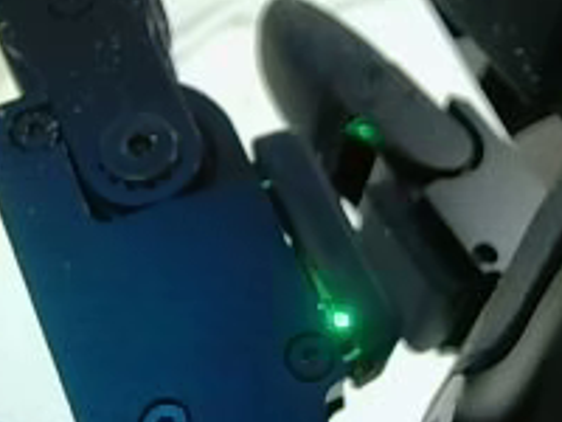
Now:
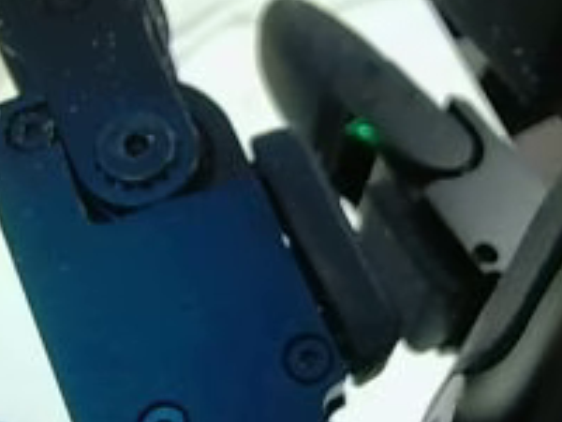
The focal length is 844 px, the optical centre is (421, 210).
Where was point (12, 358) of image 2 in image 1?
[11, 358]
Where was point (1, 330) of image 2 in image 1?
[1, 331]
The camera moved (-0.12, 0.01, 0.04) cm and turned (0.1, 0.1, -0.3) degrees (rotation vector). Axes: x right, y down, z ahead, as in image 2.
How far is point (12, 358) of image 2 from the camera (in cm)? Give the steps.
Same point in image 1: (11, 358)
Lens distortion: small
Corrected for the turn = (11, 358) rotated by (-0.1, -0.1, 0.3) degrees = (8, 357)
Shift in x = 8 − 12 = -4 px, too small to triangulate
Depth ≈ 25.8 cm
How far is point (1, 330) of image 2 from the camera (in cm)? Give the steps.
Same point in image 1: (1, 331)
Lens distortion: small
Corrected for the turn = (1, 331) rotated by (-0.1, -0.1, 0.3) degrees = (-2, 330)
Shift in x = -2 − 1 = -3 px, too small to triangulate
Depth ≈ 25.8 cm
